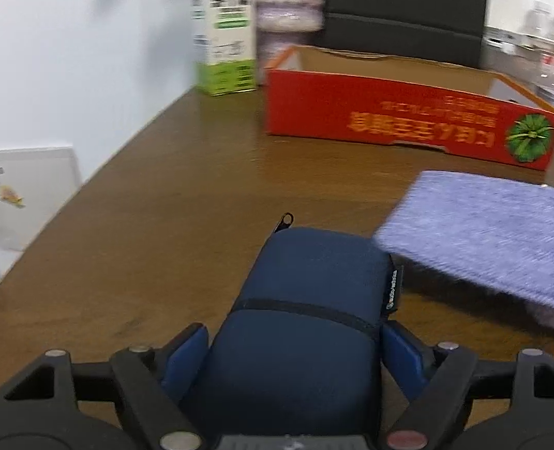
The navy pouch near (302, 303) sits 14 centimeters from the camera.
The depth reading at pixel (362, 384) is 11 centimeters.
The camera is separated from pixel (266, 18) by 51 centimeters.
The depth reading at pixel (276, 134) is 39 centimeters.
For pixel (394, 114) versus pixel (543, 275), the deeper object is pixel (394, 114).
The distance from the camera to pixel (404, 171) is 33 centimeters.
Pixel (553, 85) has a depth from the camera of 56 centimeters.
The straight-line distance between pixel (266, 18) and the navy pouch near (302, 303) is 50 centimeters.
